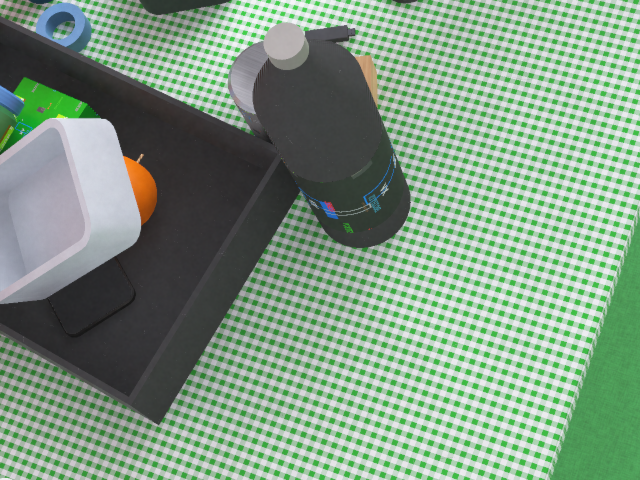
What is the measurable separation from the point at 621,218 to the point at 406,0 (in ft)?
0.987

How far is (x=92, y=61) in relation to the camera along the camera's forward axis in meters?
1.287

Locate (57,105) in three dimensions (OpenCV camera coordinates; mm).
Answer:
(-250, -128, 1305)

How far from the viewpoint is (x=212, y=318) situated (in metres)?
1.227

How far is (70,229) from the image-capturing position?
1.204m

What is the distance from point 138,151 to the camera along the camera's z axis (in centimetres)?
132.6

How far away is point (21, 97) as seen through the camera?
132.5cm

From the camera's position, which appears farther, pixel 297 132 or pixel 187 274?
pixel 187 274

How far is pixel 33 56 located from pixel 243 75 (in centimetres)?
28.5

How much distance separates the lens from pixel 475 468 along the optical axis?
115.3 centimetres

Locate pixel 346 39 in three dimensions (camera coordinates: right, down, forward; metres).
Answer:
(0.026, -0.193, 1.318)

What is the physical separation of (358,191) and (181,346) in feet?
0.698

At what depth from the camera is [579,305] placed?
1182mm

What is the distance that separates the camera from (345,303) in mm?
1229

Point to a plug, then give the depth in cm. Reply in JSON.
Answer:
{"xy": [331, 33], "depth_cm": 132.0}

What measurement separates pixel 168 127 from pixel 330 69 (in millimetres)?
355

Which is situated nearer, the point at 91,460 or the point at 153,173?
the point at 91,460

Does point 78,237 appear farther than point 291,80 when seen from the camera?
Yes
